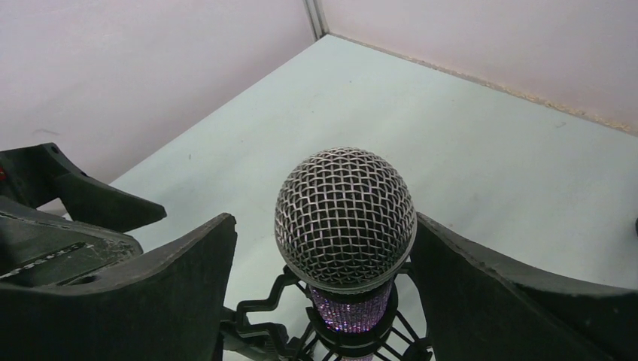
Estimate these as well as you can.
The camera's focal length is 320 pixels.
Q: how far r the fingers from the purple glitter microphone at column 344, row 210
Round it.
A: The gap between the jaw tips and the purple glitter microphone at column 344, row 210 is about 0.05 m.
